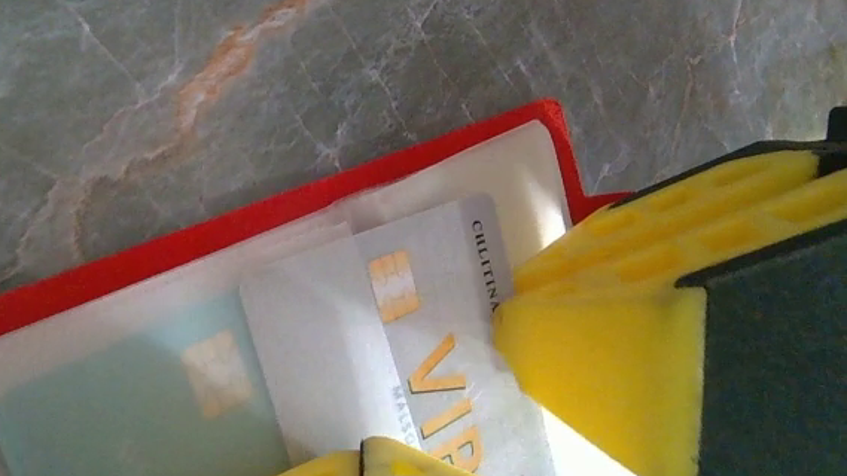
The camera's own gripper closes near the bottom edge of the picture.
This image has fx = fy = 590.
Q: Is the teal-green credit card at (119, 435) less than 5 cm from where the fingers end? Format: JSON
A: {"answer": true}
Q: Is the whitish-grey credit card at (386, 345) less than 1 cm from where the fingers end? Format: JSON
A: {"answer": false}
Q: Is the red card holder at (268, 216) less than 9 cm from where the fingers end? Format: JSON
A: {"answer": true}
